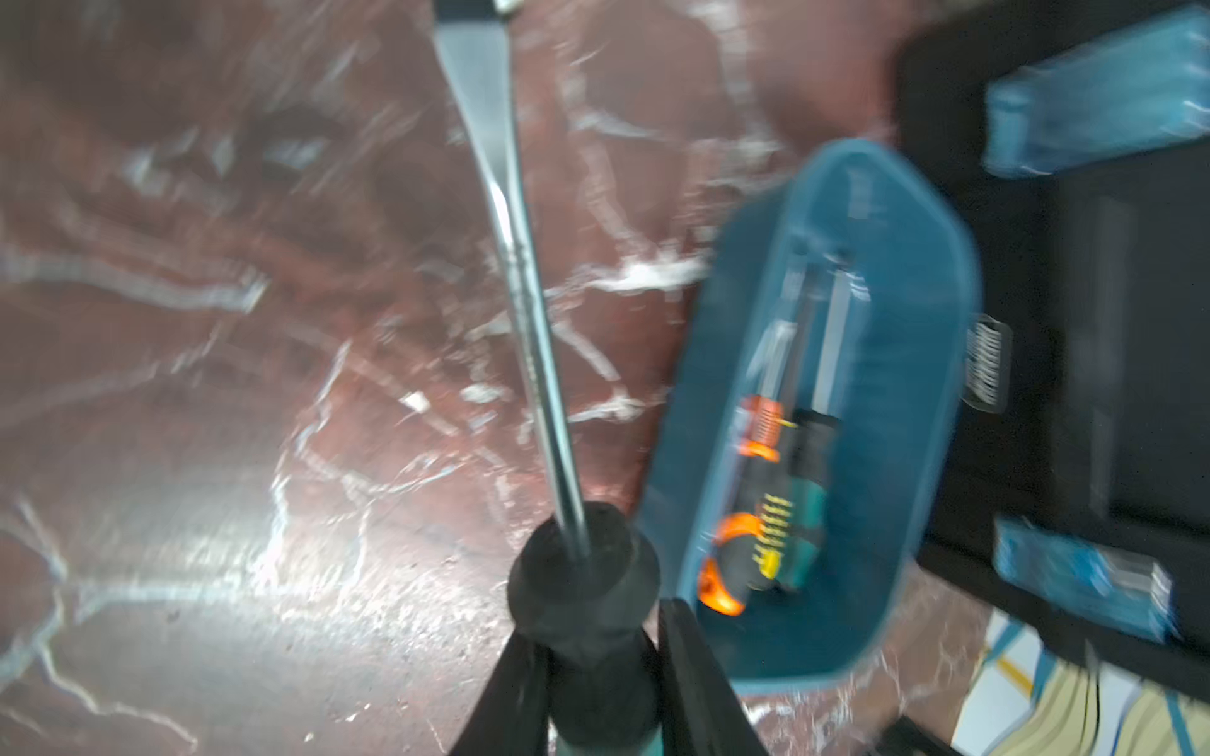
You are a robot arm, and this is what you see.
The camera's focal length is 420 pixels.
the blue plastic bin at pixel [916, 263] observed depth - 26.0 cm
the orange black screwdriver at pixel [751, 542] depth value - 23.6 cm
